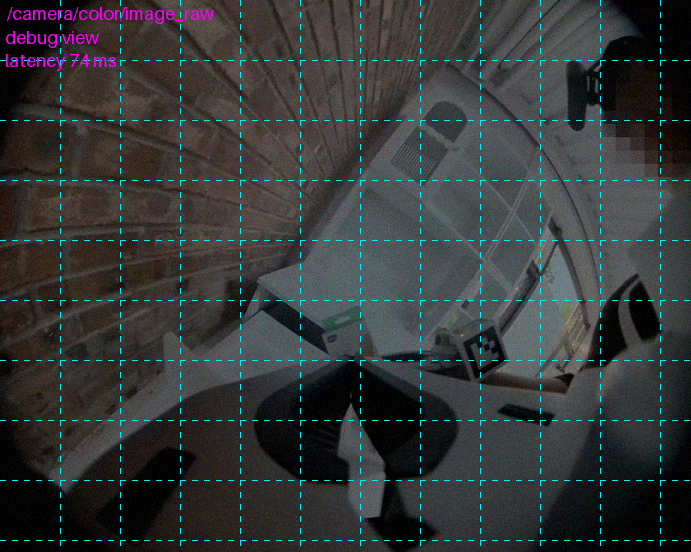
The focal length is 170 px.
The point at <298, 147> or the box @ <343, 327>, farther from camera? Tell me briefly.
The point at <298, 147>.
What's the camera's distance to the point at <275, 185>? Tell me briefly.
About 16.0 inches.
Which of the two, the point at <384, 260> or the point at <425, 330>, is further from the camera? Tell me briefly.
The point at <384, 260> lies farther out.
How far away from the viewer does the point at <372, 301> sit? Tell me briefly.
Maybe 34.1 inches.
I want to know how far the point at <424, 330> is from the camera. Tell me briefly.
Roughly 30.6 inches from the viewpoint.
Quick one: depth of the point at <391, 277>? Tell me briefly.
Looks like 39.2 inches.
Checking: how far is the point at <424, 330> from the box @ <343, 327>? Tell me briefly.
My estimate is 27.3 inches.
